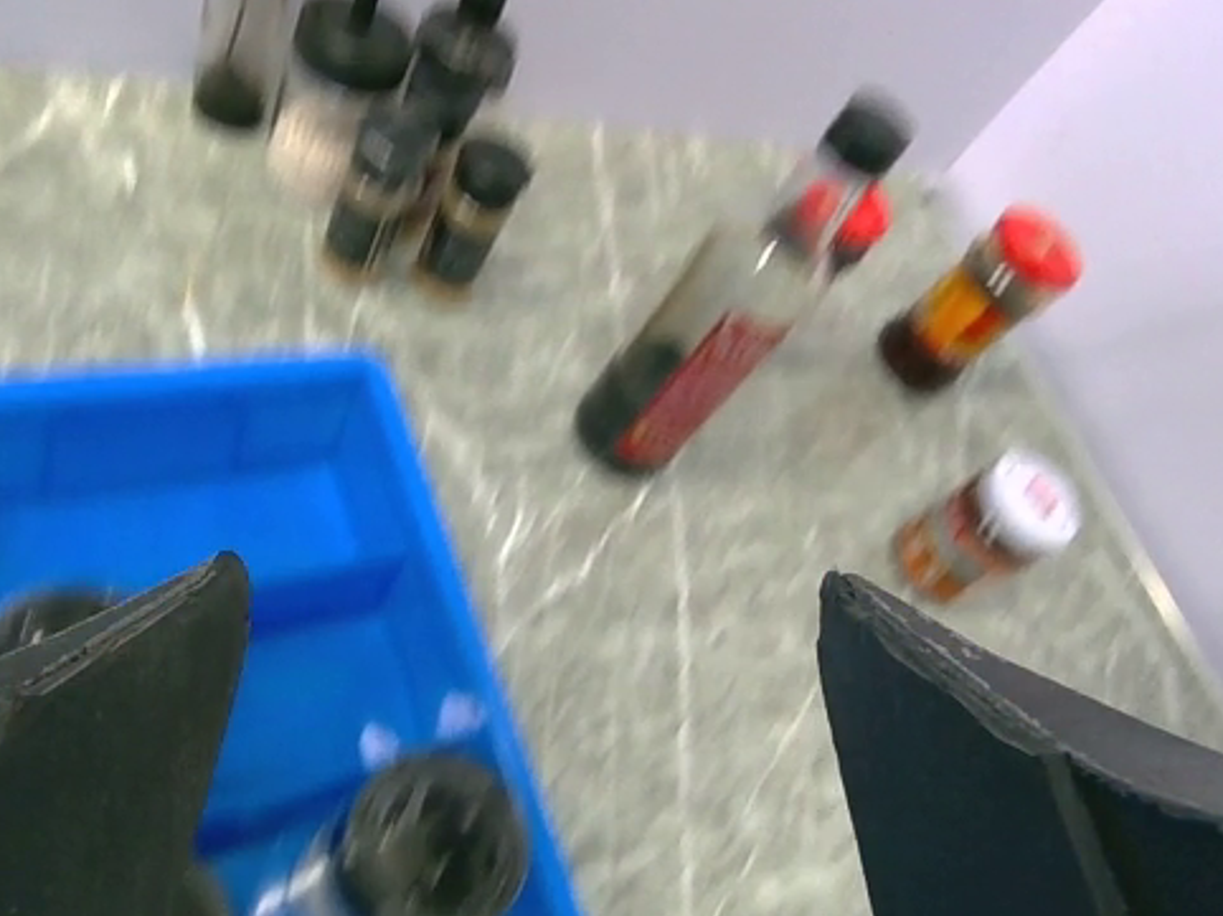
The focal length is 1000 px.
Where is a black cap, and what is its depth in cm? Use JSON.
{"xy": [869, 133], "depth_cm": 39.7}
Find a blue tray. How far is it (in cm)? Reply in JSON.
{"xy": [97, 478], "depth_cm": 43.4}
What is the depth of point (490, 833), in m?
0.328
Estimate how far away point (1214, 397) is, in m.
0.748
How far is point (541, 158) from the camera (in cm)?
69.9
